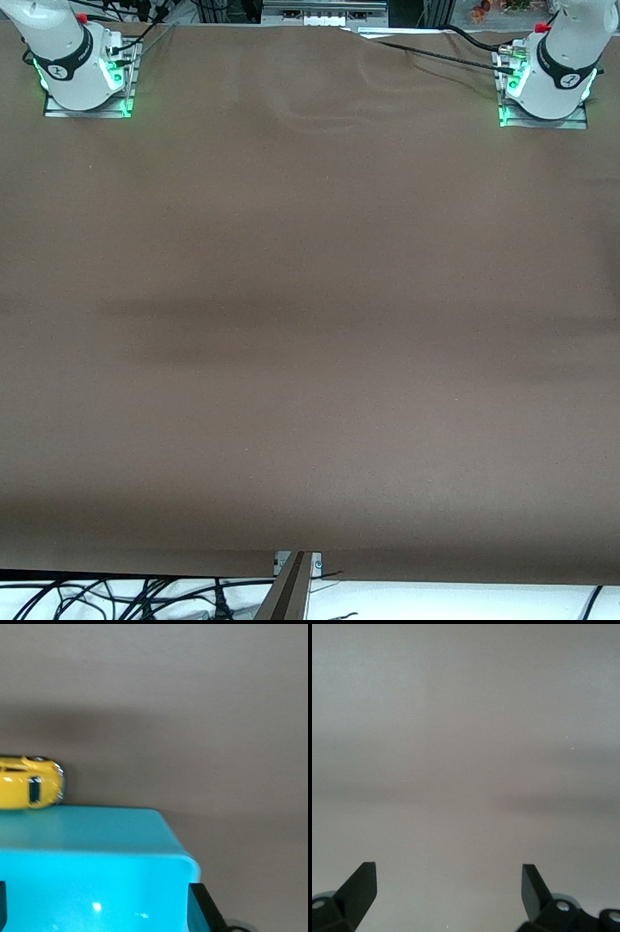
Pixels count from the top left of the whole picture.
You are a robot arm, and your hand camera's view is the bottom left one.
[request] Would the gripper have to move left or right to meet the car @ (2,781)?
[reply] left
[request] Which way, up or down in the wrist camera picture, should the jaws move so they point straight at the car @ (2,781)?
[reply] up
